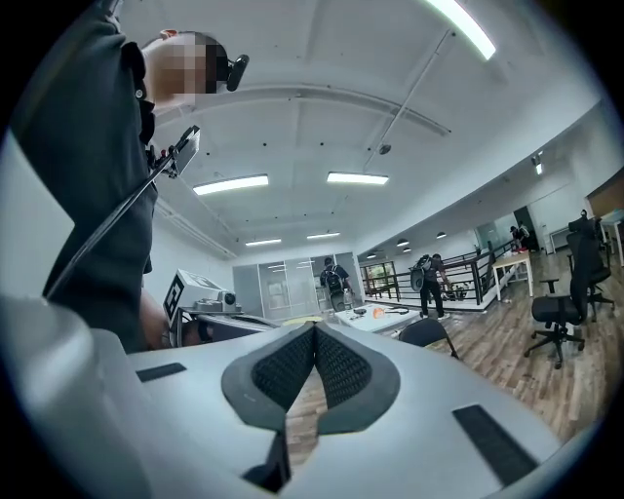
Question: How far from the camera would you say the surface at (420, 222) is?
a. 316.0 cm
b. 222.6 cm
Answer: a

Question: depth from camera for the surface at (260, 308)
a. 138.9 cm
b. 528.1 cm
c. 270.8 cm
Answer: b

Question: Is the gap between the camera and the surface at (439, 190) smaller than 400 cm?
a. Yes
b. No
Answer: a

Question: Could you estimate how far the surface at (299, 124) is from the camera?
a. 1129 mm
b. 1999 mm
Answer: b

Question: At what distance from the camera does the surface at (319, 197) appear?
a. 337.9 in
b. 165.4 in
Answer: b

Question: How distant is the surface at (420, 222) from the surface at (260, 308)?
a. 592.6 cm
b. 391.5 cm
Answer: a

